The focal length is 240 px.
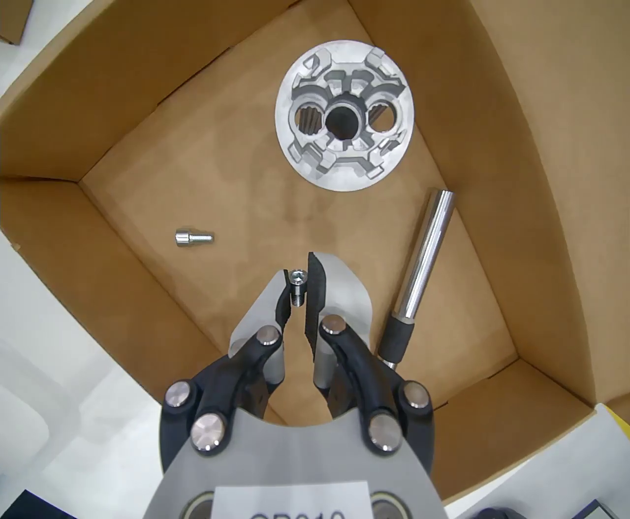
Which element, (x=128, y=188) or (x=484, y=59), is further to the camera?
(x=128, y=188)

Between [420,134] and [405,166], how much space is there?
0.89 inches

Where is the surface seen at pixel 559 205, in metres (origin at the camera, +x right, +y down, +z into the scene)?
(0.114, -0.023, 0.099)

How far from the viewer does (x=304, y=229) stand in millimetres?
164

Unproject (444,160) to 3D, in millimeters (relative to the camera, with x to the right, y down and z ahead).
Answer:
(87, -60, 147)

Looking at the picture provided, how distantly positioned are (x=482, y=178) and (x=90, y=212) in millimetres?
244

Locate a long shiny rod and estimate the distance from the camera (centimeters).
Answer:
(423, 256), 15.8 centimeters

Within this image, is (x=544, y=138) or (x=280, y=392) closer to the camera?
(x=544, y=138)

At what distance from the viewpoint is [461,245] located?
170mm

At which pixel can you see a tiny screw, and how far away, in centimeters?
[298,287], 11.8 centimeters

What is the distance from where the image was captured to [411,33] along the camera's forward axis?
0.109 meters

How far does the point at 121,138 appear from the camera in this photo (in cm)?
14.4

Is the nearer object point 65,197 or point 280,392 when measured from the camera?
point 65,197

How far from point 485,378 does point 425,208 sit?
160 mm

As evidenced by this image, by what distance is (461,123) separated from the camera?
0.118 meters

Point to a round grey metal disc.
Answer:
(339, 174)

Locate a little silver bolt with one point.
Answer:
(193, 238)

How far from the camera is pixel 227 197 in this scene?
0.156m

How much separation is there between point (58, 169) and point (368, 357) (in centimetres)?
19.4

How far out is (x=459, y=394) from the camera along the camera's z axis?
0.197 m

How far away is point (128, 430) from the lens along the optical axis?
0.656 feet
